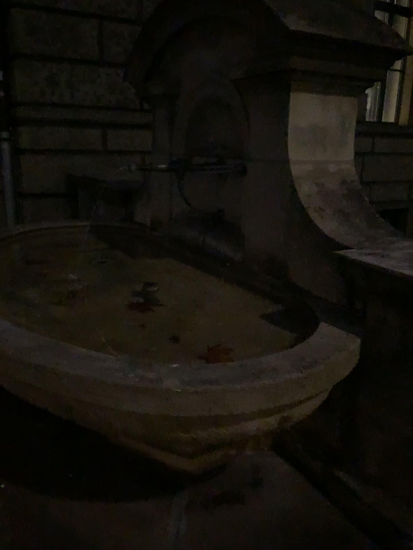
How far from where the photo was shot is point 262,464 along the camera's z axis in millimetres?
2121

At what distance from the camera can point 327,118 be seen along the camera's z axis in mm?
2121

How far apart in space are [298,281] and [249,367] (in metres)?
0.77

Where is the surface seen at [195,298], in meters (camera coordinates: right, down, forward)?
(-0.07, 0.20, 3.12)

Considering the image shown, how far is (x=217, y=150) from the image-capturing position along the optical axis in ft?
8.93

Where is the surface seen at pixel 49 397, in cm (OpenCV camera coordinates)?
(-52, 43, 153)

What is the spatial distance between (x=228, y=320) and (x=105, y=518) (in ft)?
4.16

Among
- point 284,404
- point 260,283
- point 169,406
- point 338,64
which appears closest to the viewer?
point 169,406

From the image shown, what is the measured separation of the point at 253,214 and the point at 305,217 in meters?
0.39

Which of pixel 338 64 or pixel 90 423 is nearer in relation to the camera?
pixel 90 423

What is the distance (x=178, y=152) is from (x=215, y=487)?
80.4 inches

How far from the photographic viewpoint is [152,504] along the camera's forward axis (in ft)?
6.12

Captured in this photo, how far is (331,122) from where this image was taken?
2139 mm

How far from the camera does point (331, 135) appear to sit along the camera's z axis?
7.06ft

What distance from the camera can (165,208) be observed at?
334 cm

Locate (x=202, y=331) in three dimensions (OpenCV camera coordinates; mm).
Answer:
(-23, 413, 3064)

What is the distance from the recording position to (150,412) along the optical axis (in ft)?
4.28

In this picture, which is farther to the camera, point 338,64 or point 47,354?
point 338,64

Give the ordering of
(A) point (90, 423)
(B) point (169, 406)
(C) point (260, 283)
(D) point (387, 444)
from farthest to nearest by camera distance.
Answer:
(C) point (260, 283) > (D) point (387, 444) > (A) point (90, 423) > (B) point (169, 406)

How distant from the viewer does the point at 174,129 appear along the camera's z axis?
3033 millimetres

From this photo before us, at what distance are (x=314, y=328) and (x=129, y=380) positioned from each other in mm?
966

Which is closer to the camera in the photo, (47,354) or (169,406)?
(169,406)

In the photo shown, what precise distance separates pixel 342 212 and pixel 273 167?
37 cm
